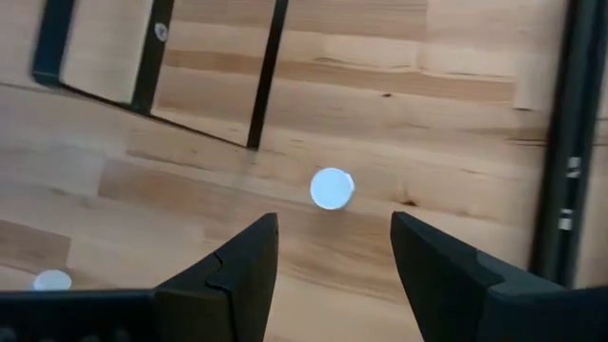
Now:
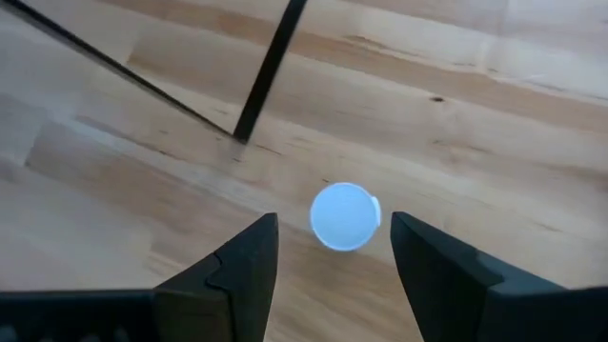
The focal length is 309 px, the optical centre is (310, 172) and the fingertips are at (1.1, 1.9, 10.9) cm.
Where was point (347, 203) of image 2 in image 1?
[331, 180]
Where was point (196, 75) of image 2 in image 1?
[209, 106]
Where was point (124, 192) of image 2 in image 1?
[175, 201]
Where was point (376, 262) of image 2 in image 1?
[359, 215]
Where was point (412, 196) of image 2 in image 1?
[379, 168]
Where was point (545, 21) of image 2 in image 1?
[457, 26]
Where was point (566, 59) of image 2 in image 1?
[474, 52]
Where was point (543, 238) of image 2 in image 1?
[471, 181]
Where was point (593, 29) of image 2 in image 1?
[490, 28]
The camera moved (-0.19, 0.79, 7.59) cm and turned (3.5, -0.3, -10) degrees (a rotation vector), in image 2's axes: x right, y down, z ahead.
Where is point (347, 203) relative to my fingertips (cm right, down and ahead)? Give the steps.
Same point in image 1: (331, 180)
Lens distortion: small
With the camera's turn undone = (331, 180) rotated by (-3.5, 0.3, 10) degrees = (329, 203)
Shift in x = 329 - 347 = -18 px
Pixels from centre = 329 - 310 = 19 px
Depth = (focal length × move right - pixels from centre × move ahead) / shift = (309 × (-0.19) - 19 × 7.59) / (-18) = (-58.71 - 144.21) / (-18) = -202.92 / (-18) = 11.3 cm
Right of the camera = (x - centre x) × depth / focal length = (347 - 310) × 11.3 / 309 = 1.4 cm
Down from the camera = (y - centre y) × depth / focal length = (203 - 172) × 11.3 / 309 = 1.1 cm
From the fingertips = (right, down, depth) - fingertips = (1.4, 1.1, 11.3) - (1.1, 1.9, 10.9) = (0.3, -0.8, 0.4) cm
Would the fingertips close on that exact spot? maybe
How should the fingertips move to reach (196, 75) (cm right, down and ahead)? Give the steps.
Same point in image 1: (209, 106)
Lens distortion: small
With the camera's turn undone = (209, 106) rotated by (-3.5, 0.3, 10) degrees = (223, 109)
Shift in y = 109 - 75 = 34 px
Pixels from centre = 109 - 172 = -63 px
Depth = (focal length × move down - pixels from centre × move ahead) / shift = (309 × 0.79 - (-63) × 7.59) / 34 = (244.11 - (-478.17)) / 34 = 722.28 / 34 = 21.2 cm
Right of the camera = (x - centre x) × depth / focal length = (196 - 310) × 21.2 / 309 = -7.8 cm
Down from the camera = (y - centre y) × depth / focal length = (75 - 172) × 21.2 / 309 = -6.7 cm
From the fingertips = (right, down, depth) - fingertips = (-7.8, -6.7, 21.2) - (1.1, 1.9, 10.9) = (-8.9, -8.6, 10.3) cm
Would the fingertips close on that exact spot? no
